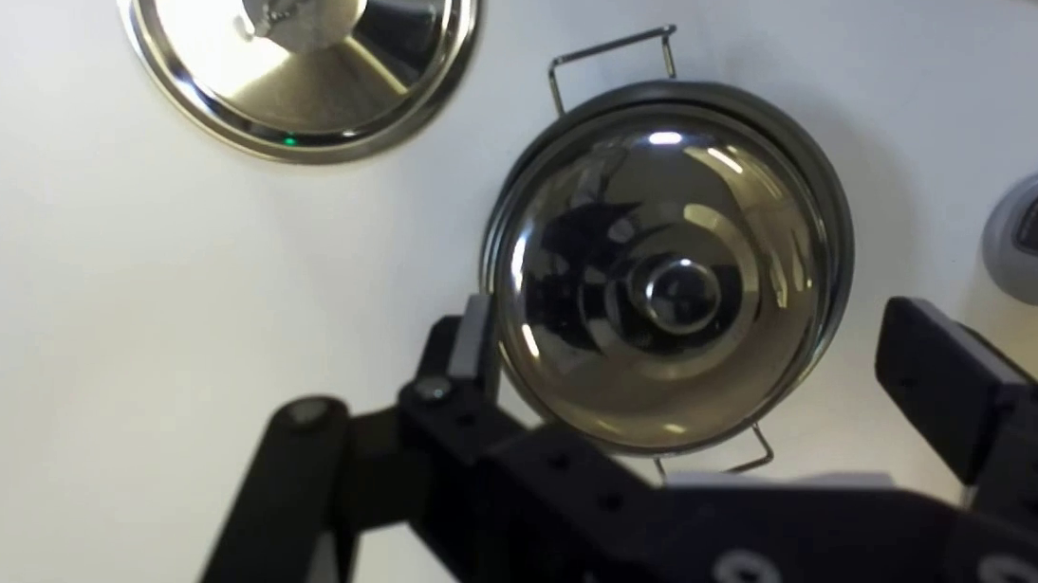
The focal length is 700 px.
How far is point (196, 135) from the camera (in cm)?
21.0
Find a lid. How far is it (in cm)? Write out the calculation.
Location: (300, 1)
Edges: (128, 31), (472, 31)
Size in the image = 472 − 128 = 344 px
Actual size ≈ 9.8 cm
Distance = focal length × actual size ÷ size in the image = 700 × 9.8 ÷ 344 = 19.9 cm
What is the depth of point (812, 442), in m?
0.240
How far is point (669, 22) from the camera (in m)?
0.207
